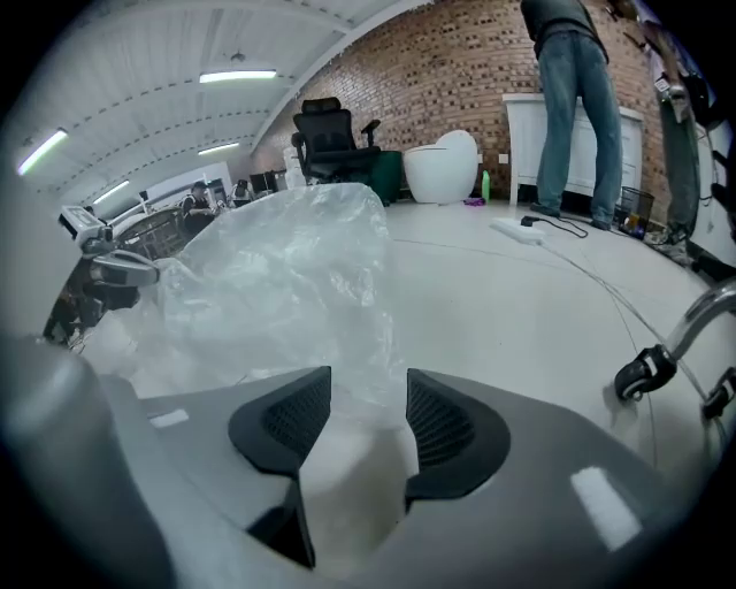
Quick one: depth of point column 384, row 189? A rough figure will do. 5 ft
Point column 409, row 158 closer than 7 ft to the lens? Yes
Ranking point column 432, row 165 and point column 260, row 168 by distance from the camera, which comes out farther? Point column 260, row 168
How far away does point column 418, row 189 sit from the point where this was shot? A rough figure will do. 4 ft
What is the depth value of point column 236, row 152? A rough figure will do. 13 ft
